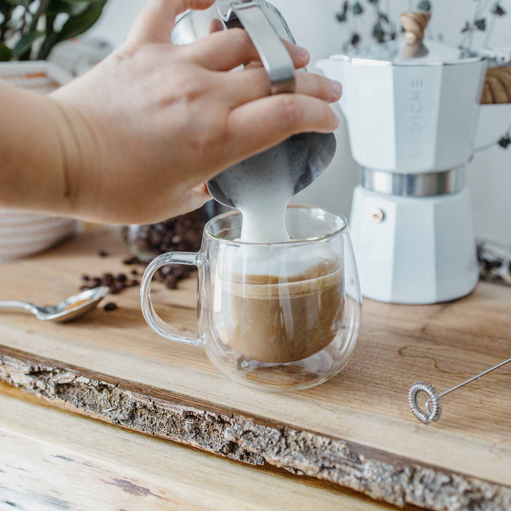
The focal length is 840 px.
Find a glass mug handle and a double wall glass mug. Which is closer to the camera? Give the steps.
Glass mug handle: pixel (148, 304), depth ≈ 47.2 cm
Double wall glass mug: pixel (272, 300), depth ≈ 42.8 cm
Compare the depths: 42.8 < 47.2
Answer: double wall glass mug
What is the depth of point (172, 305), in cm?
58.1
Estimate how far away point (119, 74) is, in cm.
37.6
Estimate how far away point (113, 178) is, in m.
0.368
